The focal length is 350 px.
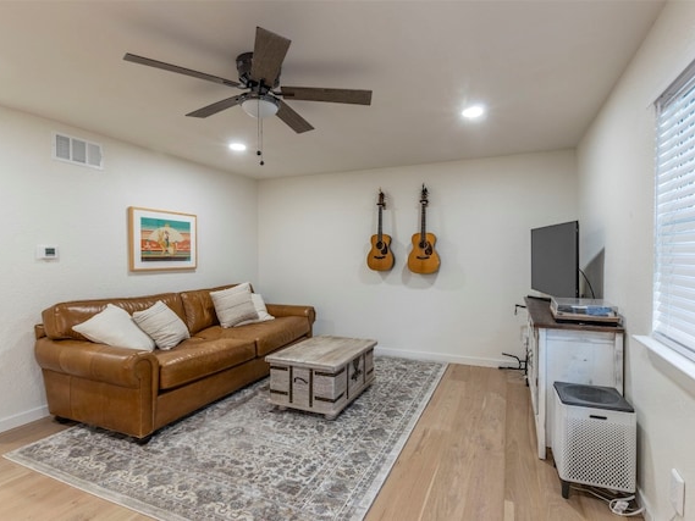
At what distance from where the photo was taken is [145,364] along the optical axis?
232cm

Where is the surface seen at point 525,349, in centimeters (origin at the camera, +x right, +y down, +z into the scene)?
(175, 87, 337)

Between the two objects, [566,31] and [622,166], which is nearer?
[566,31]

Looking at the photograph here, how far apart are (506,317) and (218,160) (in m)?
3.58

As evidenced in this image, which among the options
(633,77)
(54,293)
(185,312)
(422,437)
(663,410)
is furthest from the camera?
(185,312)

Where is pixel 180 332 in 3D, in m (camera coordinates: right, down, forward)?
(-1.44, 0.62, 3.12)

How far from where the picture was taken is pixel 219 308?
3.80m

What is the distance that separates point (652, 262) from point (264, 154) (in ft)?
10.9

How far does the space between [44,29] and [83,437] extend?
2.43 m

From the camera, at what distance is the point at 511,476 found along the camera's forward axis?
1923mm

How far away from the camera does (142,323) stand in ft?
9.83

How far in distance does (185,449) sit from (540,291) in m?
2.91

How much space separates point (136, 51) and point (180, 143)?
5.17ft

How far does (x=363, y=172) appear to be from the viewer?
4.33 meters

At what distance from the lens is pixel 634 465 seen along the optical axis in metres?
1.61

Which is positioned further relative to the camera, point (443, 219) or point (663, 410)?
point (443, 219)

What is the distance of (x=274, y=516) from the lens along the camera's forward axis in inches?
66.2

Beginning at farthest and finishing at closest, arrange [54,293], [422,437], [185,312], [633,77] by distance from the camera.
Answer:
[185,312]
[54,293]
[422,437]
[633,77]

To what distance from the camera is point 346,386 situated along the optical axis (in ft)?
9.07

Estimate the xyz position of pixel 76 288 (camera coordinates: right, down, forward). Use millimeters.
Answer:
(-2246, 233, 3031)

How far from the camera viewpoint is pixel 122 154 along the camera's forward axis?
336 cm

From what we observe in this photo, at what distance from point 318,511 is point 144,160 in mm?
3417

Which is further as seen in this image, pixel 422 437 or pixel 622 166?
pixel 422 437
